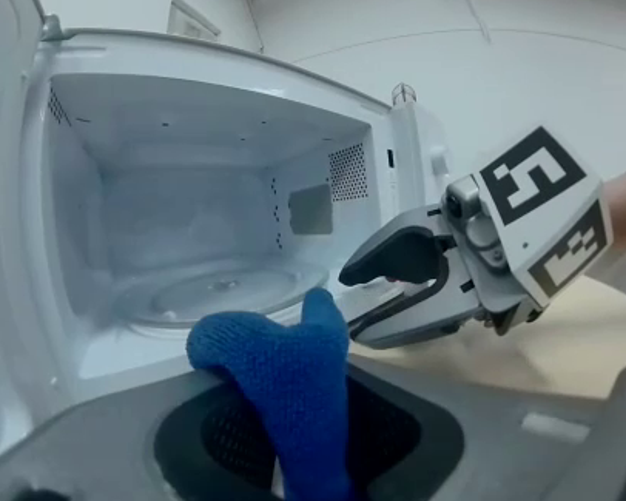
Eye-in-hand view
Estimate the camera's range to the spot at pixel 319,267. Round it. Answer in a sentence.
I'd say 33 cm.
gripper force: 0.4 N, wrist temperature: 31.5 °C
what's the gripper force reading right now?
0.4 N
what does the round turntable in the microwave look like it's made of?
it looks like clear glass.
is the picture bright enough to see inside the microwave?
yes, it's bright enough
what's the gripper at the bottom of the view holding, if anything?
a blue cloth
